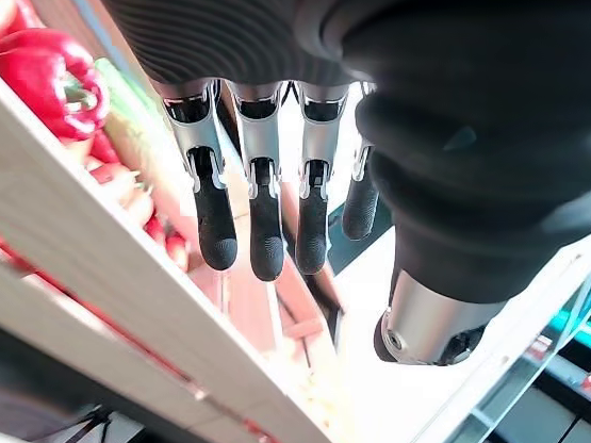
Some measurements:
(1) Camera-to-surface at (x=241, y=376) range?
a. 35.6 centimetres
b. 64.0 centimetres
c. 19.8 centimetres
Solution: a
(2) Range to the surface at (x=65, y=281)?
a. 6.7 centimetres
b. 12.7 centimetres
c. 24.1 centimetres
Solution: c
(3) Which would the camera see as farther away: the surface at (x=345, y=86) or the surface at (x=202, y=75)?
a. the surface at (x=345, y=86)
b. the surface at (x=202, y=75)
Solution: a
